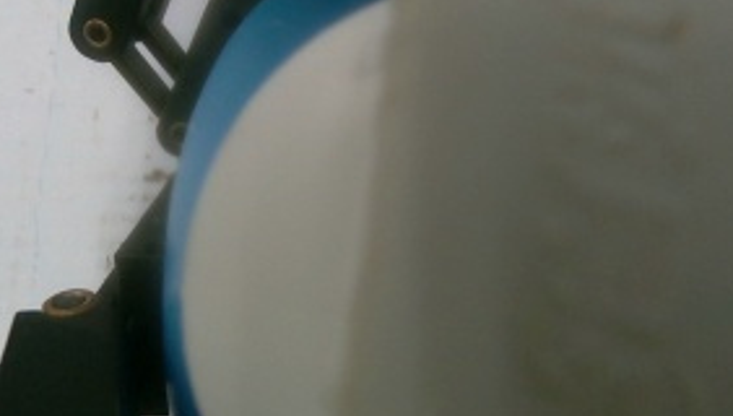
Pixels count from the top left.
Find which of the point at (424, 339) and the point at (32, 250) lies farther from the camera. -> The point at (32, 250).
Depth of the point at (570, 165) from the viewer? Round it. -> 7 cm.
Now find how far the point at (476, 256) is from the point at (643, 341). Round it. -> 2 cm.
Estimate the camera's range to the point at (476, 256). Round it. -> 7 cm.
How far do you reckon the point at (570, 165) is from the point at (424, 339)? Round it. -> 3 cm.
